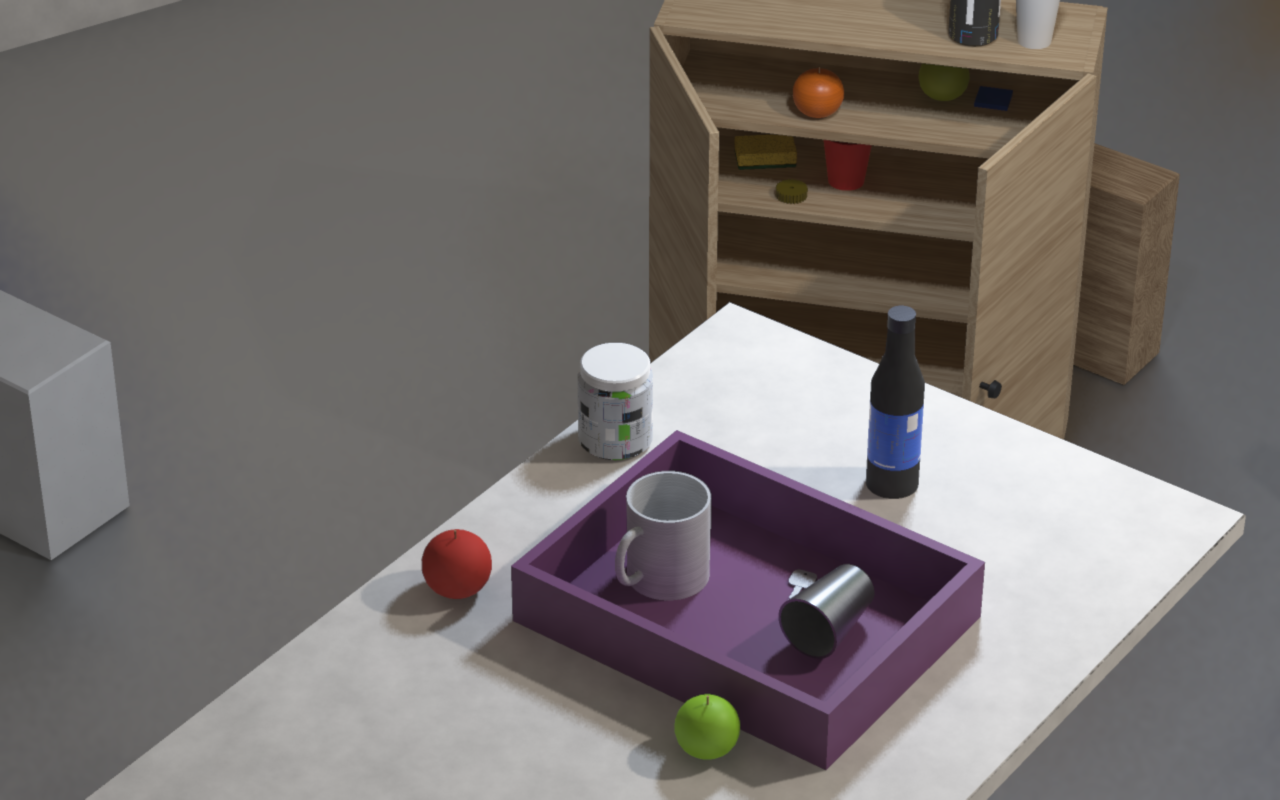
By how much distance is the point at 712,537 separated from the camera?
3534 mm

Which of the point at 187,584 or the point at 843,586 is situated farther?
the point at 187,584

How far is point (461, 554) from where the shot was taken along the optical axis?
3.411 m

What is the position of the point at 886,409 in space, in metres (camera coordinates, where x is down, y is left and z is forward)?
(0.010, -0.271, 3.527)

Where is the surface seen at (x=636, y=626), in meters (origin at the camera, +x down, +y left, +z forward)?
(0.233, 0.004, 3.302)

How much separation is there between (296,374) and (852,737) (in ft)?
7.422

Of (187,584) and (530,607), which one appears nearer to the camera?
(530,607)

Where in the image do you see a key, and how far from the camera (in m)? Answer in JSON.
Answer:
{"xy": [801, 580], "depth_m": 3.468}

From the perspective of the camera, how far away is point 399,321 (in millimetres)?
5469

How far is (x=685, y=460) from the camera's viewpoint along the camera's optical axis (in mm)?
3571

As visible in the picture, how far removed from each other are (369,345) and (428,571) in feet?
6.634

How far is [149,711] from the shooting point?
4.655 meters

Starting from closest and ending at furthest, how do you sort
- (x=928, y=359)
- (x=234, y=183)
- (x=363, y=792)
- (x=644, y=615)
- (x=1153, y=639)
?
1. (x=363, y=792)
2. (x=644, y=615)
3. (x=1153, y=639)
4. (x=928, y=359)
5. (x=234, y=183)

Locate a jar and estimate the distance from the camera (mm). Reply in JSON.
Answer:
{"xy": [615, 401], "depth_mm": 3599}

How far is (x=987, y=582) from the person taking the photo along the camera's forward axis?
136.82 inches

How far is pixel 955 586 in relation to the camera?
3.351 meters

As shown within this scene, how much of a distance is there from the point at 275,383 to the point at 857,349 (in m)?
0.974

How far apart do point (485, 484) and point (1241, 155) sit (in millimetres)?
1682

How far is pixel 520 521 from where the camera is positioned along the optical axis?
356.2cm
